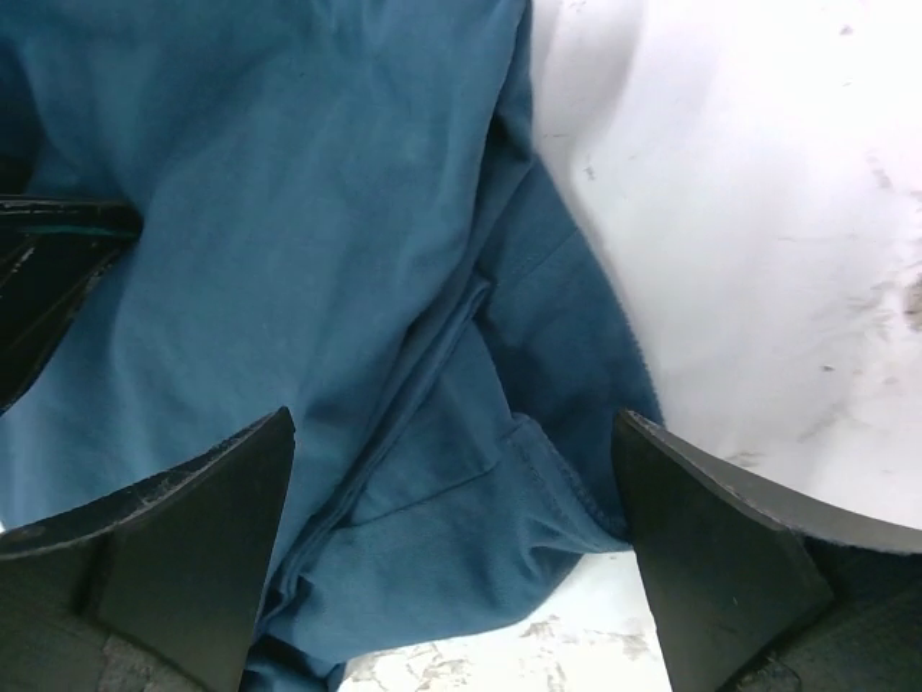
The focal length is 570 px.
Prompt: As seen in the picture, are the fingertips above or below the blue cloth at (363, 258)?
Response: Below

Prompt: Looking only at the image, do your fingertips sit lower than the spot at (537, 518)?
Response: No

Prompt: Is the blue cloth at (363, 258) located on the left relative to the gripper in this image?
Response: Yes

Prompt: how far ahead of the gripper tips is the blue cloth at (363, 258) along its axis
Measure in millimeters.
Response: ~41 mm

